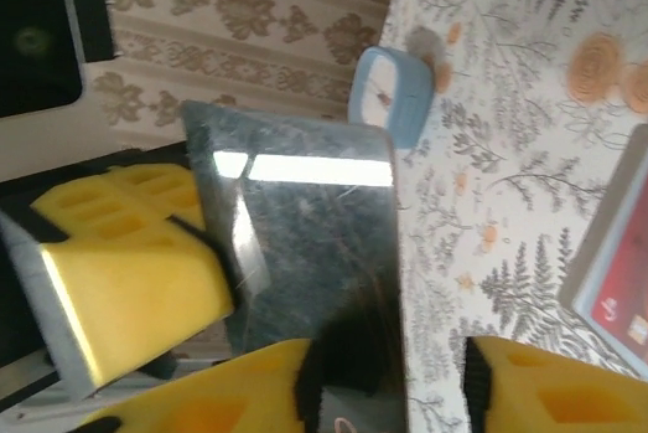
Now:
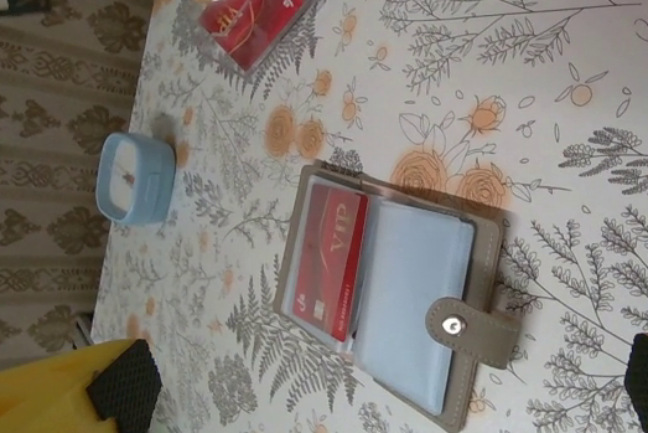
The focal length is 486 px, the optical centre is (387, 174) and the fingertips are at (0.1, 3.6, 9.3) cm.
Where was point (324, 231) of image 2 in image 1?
out of view
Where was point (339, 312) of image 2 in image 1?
out of view
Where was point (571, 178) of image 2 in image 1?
out of view
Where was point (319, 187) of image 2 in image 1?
out of view
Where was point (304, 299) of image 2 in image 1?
[614, 306]
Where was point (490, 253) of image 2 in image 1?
out of view
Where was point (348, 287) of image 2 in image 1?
out of view
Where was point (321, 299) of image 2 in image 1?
[646, 318]
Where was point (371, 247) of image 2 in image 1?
out of view
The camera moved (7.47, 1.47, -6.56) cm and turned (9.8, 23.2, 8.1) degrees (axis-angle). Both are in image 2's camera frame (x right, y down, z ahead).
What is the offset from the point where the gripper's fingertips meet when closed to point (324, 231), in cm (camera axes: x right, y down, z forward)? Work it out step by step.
Match in image 1: out of view, so can't triangulate
Estimated depth ≈ 29.9 cm
Right of the camera = (x - centre x) × depth / focal length = (324 - 387) × 29.9 / 486 = -3.9 cm
Down from the camera = (y - centre y) × depth / focal length = (231 - 174) × 29.9 / 486 = 3.5 cm
Offset = (right, down, depth) - fingertips = (-3.9, 3.5, 29.9) - (0.1, 3.6, 9.3) = (-4.0, -0.1, 20.6) cm
Would the fingertips close on that exact spot? no
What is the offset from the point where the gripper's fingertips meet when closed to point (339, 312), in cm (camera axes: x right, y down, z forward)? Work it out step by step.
Match in image 1: out of view, so can't triangulate
Estimated depth ≈ 28.1 cm
Right of the camera = (x - centre x) × depth / focal length = (339 - 387) × 28.1 / 486 = -2.8 cm
Down from the camera = (y - centre y) × depth / focal length = (312 - 174) × 28.1 / 486 = 8.0 cm
Offset = (right, down, depth) - fingertips = (-2.8, 8.0, 28.1) - (0.1, 3.6, 9.3) = (-2.9, 4.4, 18.8) cm
Would the fingertips close on that exact spot? no
